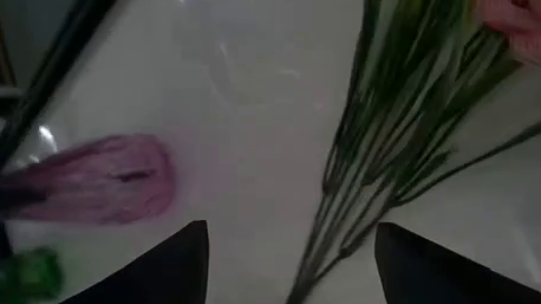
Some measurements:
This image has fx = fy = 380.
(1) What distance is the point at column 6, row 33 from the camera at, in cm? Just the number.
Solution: 256.0
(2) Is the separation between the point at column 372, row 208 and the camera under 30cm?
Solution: Yes.
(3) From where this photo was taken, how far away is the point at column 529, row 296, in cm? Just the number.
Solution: 6.5
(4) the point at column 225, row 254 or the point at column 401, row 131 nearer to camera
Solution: point at column 401, row 131
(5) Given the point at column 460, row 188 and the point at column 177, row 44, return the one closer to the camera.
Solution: point at column 460, row 188
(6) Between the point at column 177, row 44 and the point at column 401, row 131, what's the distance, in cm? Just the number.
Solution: 17.2
